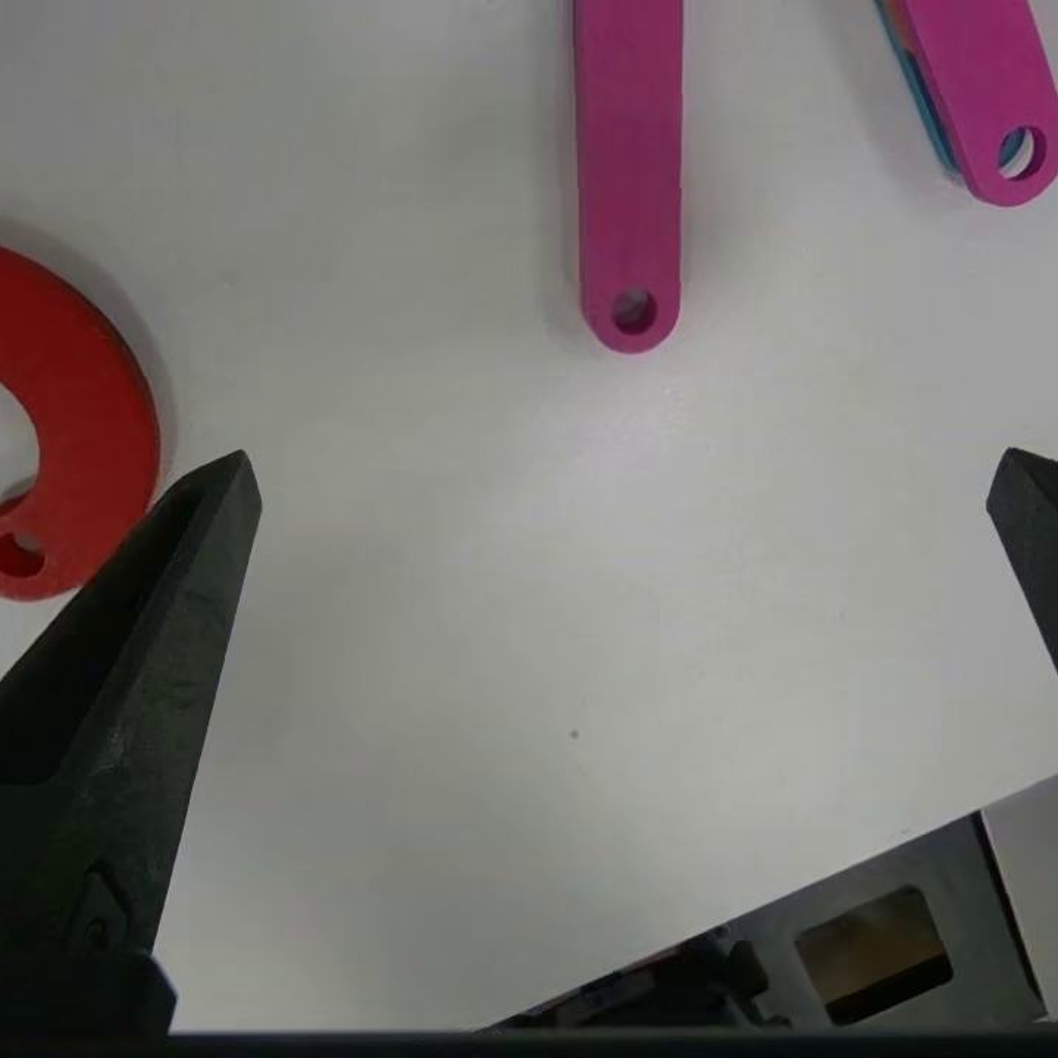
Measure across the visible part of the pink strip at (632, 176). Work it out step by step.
True span ≈ 1.8 cm
Edges: (578, 176), (679, 176)
Span in pixels = 679 - 578 = 101 px
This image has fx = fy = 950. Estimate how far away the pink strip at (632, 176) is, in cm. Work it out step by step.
Depth = focal length * true span / span in pixels = 950 * 1.8 / 101 = 16.9 cm
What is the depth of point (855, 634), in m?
0.229
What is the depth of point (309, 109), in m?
0.163
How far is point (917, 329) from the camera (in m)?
0.197
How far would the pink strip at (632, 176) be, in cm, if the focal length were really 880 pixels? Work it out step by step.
Depth = focal length * true span / span in pixels = 880 * 1.8 / 101 = 15.7 cm
